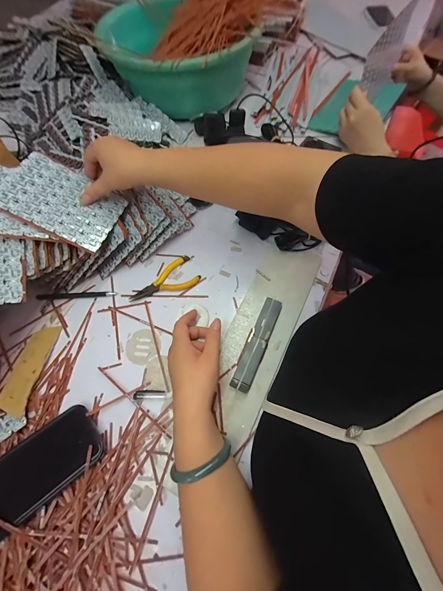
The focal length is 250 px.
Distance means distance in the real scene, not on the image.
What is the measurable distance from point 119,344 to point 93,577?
0.855 ft

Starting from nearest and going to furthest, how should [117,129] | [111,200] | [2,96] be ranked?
[111,200], [117,129], [2,96]

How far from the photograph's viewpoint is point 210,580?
0.240m

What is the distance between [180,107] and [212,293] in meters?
0.462

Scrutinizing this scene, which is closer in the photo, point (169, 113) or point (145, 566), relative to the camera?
point (145, 566)

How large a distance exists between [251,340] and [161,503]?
0.735ft

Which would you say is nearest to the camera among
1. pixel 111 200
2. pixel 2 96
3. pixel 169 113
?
pixel 111 200

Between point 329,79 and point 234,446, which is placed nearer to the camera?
point 234,446

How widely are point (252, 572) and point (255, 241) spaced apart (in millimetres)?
417

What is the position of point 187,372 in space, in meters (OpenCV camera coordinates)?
(-0.041, 0.091, 0.307)

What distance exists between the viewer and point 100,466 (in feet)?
1.108

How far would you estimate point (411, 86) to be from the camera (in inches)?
24.59

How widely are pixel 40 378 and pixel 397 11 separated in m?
1.660

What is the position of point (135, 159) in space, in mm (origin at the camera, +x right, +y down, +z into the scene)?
(-113, -180, 326)

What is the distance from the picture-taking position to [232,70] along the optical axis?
52.5 centimetres

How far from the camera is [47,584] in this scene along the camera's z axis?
0.951 ft

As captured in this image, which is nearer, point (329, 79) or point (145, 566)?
point (145, 566)

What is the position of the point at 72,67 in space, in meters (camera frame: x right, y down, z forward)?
(-0.397, -0.606, 0.647)

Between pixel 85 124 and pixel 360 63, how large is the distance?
0.775 meters

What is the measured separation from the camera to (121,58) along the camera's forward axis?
1.592ft

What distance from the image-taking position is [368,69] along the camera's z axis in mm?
611

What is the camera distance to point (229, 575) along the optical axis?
0.776ft

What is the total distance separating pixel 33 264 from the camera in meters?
0.349
